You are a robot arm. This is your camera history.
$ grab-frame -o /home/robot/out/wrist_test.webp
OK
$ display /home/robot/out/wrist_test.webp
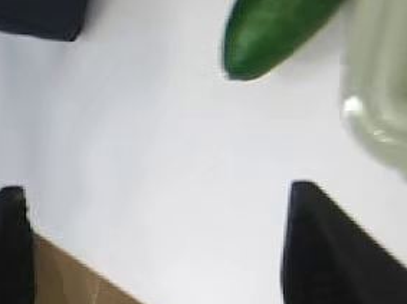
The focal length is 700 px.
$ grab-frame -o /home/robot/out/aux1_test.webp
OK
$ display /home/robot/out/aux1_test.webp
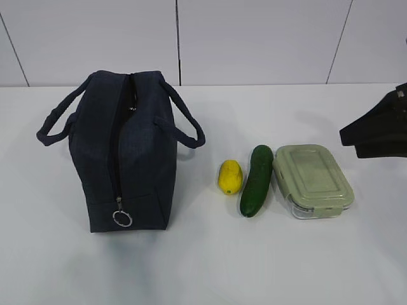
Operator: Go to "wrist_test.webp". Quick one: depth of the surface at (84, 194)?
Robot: About 41.3 cm.
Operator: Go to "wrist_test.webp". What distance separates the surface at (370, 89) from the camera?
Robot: About 23.4 cm.
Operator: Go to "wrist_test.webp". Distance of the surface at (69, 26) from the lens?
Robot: About 39.9 cm.
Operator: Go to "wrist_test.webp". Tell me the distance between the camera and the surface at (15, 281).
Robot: About 10.6 cm.
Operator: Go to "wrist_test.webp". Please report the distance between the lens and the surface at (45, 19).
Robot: About 38.3 cm.
